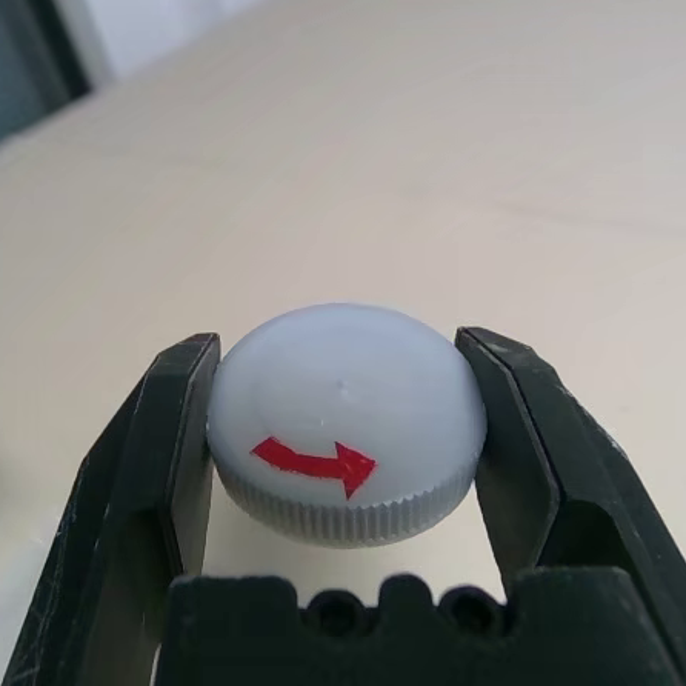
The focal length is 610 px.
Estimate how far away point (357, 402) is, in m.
0.099
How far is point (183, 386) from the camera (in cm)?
9.6
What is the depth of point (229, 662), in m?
0.058
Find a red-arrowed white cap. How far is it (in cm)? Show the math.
Location: (346, 420)
Edges: (210, 409), (481, 443)
Apparent span = sqrt((481 - 210)^2 + (443 - 409)^2) = 273 px
True span ≈ 4.6 cm
Distance from the camera = focal length * true span / apparent span = 610 * 4.6 / 273 = 10.3 cm
